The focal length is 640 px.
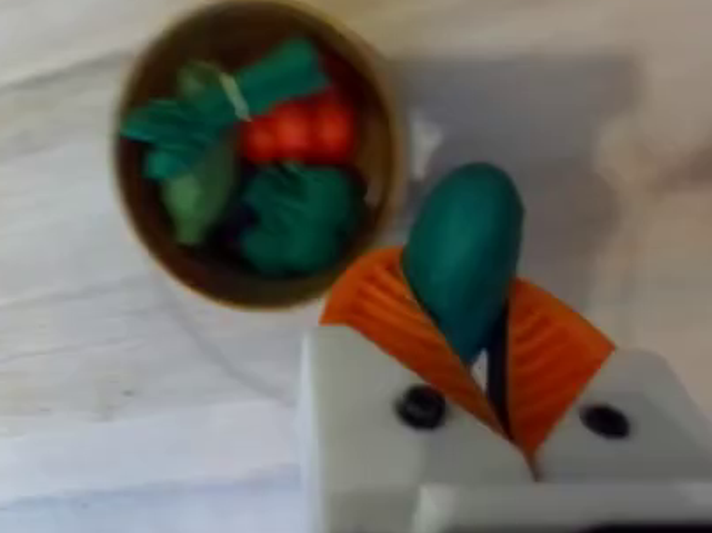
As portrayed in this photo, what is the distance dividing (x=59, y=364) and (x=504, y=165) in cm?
31.4

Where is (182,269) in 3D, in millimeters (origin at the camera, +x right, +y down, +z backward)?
(-84, 1, -306)

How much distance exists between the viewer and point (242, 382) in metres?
0.407

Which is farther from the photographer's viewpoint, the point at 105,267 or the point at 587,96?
the point at 105,267

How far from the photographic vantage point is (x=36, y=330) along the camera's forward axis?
419 millimetres

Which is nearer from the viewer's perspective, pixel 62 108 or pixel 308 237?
pixel 308 237

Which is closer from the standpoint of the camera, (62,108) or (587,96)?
(587,96)

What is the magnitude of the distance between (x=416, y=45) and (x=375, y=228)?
0.384 ft

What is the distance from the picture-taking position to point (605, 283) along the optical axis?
1.221ft

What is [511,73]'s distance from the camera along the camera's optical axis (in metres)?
0.360

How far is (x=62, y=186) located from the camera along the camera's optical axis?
1.311ft

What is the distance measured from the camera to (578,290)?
374 millimetres

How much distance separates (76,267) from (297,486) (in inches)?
7.98

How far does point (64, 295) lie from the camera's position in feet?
1.352

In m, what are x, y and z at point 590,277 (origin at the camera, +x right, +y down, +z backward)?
(0.129, 0.006, -0.373)

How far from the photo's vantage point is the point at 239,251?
0.337 meters

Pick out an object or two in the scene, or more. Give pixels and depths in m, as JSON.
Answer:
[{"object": "round wooden bucket", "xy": [149, 212], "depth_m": 0.305}]
